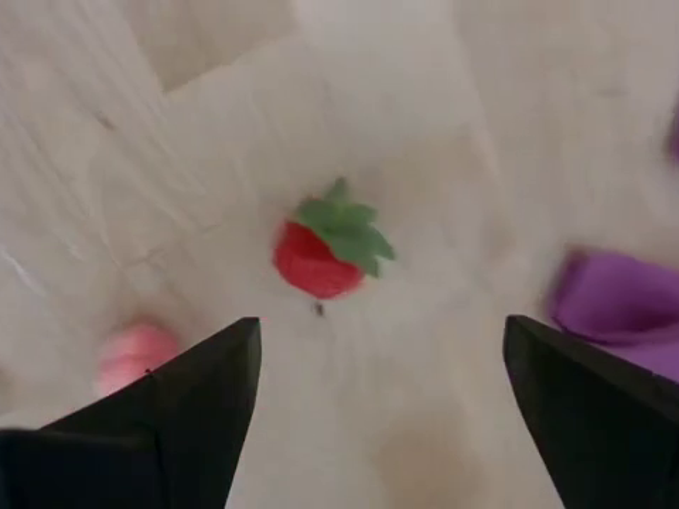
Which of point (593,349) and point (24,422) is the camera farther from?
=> point (24,422)
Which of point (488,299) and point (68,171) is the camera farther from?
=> point (488,299)
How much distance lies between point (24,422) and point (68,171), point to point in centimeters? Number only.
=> 11
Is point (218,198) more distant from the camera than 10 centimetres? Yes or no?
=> yes
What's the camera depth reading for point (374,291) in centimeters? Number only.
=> 18
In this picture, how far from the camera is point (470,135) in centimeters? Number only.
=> 16
